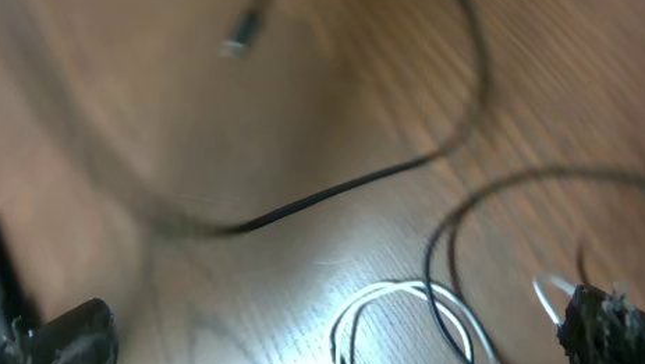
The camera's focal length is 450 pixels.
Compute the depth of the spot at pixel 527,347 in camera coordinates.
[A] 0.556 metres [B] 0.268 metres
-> B
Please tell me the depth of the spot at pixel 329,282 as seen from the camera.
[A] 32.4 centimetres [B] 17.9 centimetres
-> A
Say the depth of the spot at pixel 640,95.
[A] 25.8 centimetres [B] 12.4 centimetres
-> A
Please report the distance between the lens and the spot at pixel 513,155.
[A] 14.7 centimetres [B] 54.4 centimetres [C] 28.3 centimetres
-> C
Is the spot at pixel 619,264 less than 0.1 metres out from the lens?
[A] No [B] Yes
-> A
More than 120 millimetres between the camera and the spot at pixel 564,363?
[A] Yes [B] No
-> A
